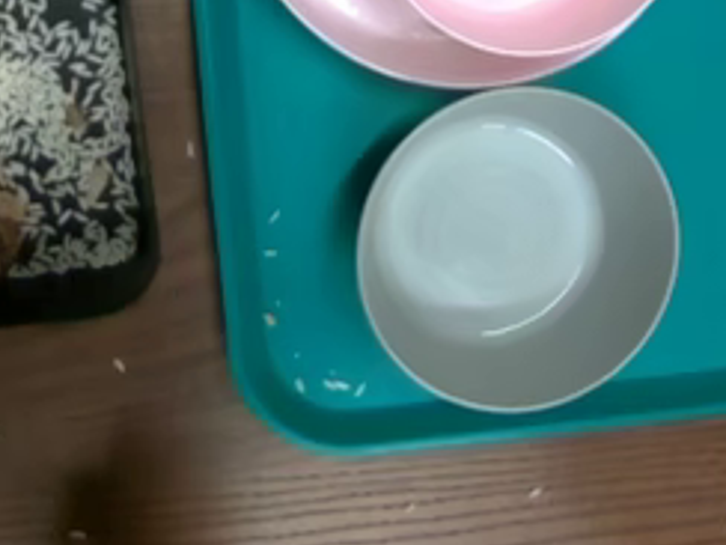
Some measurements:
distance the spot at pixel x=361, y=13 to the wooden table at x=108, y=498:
22 centimeters
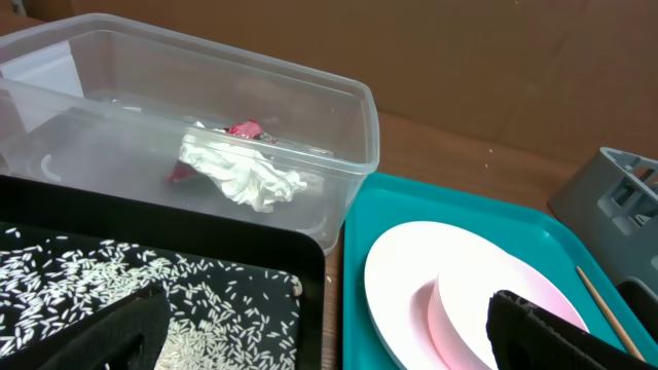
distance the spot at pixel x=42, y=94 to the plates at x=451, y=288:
32 centimeters
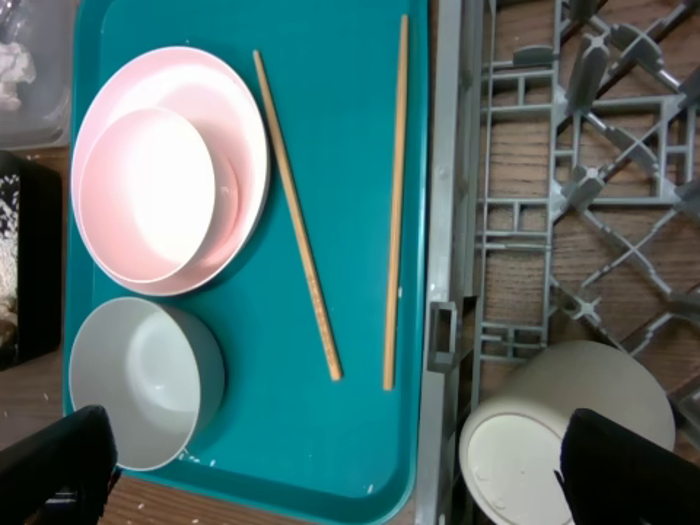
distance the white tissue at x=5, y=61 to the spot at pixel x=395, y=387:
44 centimeters
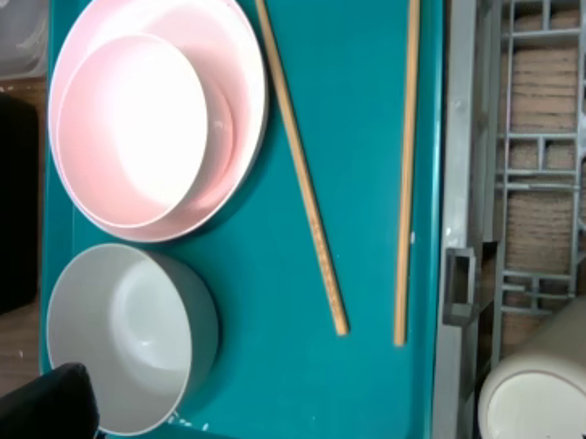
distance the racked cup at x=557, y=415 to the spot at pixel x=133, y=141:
32 centimeters
